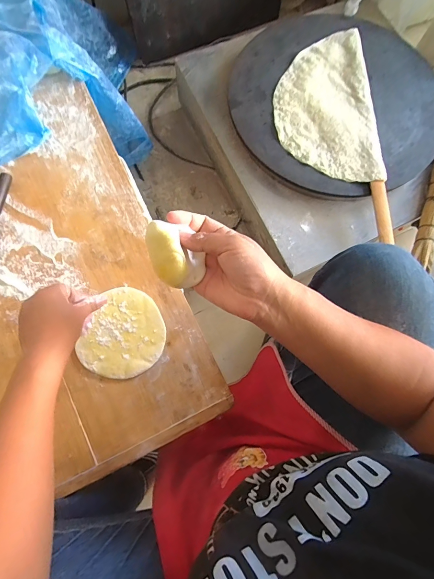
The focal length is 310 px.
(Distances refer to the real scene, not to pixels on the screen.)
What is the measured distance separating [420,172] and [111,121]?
740 mm

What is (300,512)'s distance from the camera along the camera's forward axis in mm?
263

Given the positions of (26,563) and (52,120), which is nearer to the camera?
(26,563)

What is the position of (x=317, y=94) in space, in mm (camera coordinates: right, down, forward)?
(240, -466, 753)

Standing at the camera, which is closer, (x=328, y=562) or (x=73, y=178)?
(x=328, y=562)

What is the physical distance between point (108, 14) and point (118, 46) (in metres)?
0.077

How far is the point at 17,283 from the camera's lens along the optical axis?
52.7 cm

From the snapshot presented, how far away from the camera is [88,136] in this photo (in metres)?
0.597

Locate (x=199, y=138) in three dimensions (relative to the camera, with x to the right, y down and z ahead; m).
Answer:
(-0.052, -0.451, 0.939)

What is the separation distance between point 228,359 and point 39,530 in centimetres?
56.8

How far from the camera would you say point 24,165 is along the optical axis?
1.904ft

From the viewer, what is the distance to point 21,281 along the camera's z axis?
0.527 meters

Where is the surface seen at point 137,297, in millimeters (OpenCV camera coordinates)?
(-133, 13, 523)

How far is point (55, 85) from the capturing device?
0.624 meters

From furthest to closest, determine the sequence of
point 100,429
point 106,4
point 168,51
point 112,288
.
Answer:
point 168,51
point 106,4
point 112,288
point 100,429

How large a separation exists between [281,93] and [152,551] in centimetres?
90.2

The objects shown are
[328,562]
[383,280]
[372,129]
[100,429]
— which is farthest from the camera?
[372,129]

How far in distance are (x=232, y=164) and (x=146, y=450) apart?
62.2 cm

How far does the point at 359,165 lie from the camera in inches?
27.92

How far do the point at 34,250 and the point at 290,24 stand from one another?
84.3cm

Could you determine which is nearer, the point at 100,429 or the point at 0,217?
the point at 100,429

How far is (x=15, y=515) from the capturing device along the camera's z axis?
25.4 centimetres

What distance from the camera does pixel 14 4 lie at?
2.171 feet
